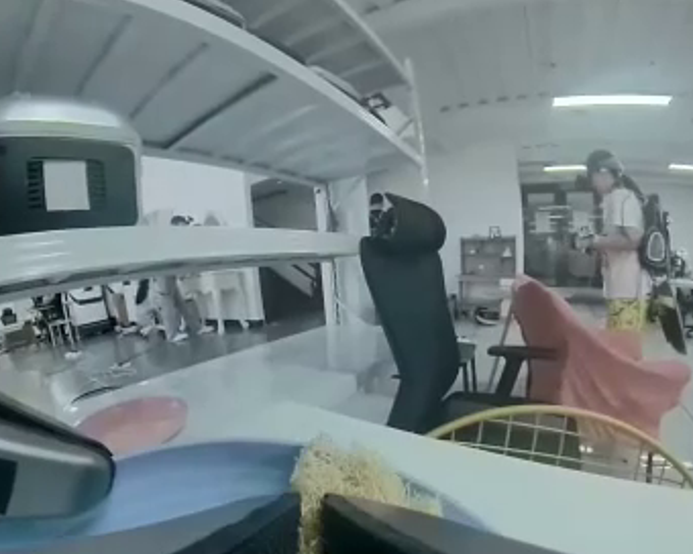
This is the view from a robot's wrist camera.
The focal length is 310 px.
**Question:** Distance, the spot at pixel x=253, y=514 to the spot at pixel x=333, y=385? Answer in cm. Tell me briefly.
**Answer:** approx 74.0 centimeters

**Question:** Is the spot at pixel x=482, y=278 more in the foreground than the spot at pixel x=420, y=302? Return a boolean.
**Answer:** False

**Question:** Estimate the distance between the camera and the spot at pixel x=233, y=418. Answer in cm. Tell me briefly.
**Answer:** Roughly 59.2 centimeters from the viewpoint.

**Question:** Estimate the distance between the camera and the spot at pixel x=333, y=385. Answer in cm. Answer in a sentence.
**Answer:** It's about 78.2 centimeters away.

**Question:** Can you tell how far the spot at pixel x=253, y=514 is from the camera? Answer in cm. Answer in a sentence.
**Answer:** That's 7.4 centimeters.

